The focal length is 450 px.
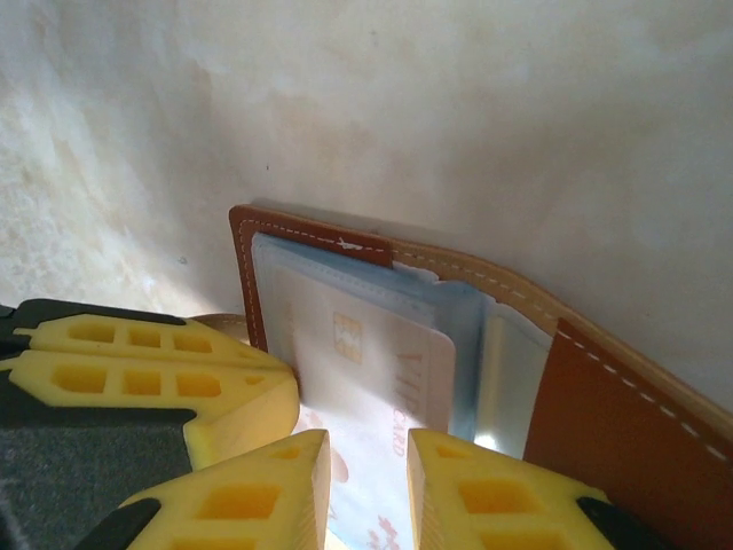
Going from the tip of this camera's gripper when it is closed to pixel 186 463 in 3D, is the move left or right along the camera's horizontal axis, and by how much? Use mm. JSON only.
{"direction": "left", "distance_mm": 38}

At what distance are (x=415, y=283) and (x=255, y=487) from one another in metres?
0.048

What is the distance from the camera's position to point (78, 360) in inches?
3.94

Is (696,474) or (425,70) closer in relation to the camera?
(696,474)

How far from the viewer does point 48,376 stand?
0.092m

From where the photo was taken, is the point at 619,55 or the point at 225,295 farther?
the point at 225,295

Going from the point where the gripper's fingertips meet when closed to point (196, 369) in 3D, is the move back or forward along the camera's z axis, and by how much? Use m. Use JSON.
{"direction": "forward", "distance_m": 0.017}

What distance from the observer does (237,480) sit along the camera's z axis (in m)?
0.070

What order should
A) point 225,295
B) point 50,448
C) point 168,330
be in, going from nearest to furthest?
point 50,448 → point 168,330 → point 225,295

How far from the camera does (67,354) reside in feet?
0.331

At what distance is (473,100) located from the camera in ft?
0.261

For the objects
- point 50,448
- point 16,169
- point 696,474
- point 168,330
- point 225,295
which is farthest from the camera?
point 16,169

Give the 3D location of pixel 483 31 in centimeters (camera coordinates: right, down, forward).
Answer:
(1.9, -4.1, 7.4)

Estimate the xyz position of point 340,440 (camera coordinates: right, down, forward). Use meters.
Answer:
(-0.007, 0.042, 0.119)

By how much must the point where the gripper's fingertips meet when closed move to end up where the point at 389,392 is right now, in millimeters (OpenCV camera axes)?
(4, -11, 4)

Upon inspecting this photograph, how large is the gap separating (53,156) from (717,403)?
27.3 cm

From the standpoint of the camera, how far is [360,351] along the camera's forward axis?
100mm

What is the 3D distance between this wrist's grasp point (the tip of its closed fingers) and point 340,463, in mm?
35

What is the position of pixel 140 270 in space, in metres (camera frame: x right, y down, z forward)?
(-0.104, -0.004, 0.206)

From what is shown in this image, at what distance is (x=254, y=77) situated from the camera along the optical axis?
0.368 ft

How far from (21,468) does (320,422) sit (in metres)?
0.067

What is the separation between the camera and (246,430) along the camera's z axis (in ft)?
0.342

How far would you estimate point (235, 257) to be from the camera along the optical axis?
149 mm

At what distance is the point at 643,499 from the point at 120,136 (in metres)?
0.189
